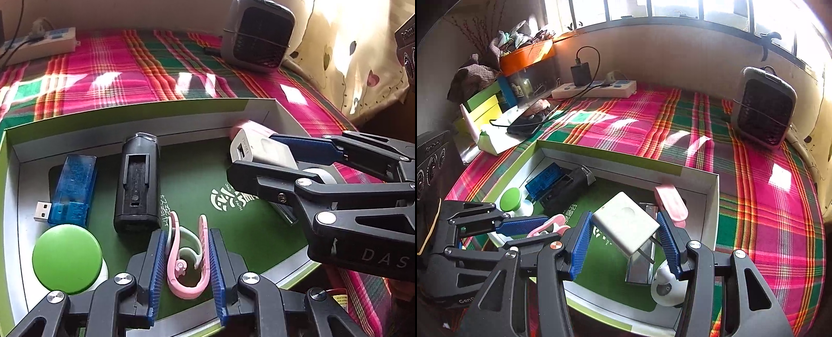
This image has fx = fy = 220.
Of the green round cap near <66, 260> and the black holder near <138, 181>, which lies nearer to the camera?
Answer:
the green round cap
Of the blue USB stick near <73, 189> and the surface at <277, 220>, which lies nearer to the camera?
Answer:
the blue USB stick near <73, 189>
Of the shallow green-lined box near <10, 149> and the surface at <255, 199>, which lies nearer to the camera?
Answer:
the shallow green-lined box near <10, 149>
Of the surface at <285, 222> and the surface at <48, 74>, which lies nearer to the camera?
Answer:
the surface at <285, 222>
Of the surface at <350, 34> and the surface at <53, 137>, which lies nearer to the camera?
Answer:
the surface at <53, 137>
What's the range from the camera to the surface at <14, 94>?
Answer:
176 millimetres
